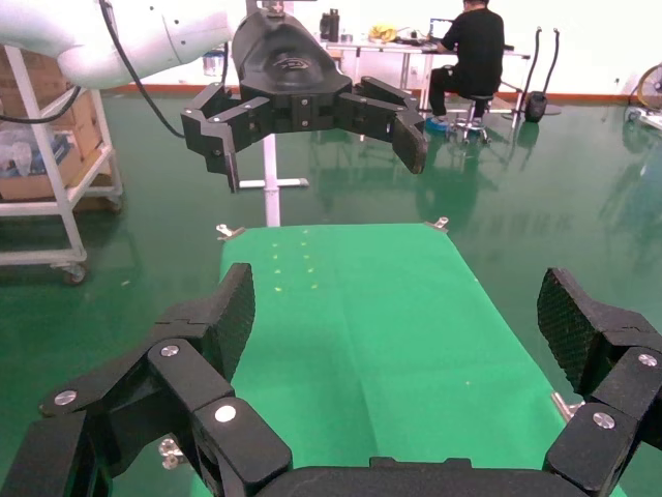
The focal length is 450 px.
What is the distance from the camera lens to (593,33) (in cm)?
461.2

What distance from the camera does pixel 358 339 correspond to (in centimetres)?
87.1

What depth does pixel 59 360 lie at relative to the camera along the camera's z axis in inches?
67.54

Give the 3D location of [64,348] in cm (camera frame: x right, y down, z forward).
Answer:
(-99.3, 37.5, 177.0)

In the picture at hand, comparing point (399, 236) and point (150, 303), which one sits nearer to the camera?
point (399, 236)

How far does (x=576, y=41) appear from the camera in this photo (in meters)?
4.641

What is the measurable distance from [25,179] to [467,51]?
310.0cm

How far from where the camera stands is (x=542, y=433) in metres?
0.661

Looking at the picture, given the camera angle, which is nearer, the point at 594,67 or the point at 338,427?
the point at 338,427

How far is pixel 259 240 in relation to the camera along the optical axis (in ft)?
3.934

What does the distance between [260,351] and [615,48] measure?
5597 millimetres

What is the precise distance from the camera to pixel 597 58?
475.3cm

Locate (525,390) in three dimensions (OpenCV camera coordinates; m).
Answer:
(0.331, 0.242, 0.735)

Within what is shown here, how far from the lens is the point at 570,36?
4.611 meters

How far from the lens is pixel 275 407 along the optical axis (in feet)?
2.447

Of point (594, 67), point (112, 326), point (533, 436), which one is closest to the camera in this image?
point (533, 436)

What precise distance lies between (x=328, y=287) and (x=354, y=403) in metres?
0.325

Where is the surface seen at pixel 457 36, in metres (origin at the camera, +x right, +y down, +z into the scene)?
(1.012, -1.687, 3.522)

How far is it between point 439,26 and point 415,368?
396.1cm

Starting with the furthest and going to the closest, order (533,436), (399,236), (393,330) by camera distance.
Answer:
(399,236), (393,330), (533,436)

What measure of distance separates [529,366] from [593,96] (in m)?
5.331

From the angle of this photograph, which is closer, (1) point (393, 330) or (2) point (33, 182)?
(1) point (393, 330)

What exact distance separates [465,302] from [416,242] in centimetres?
25.8
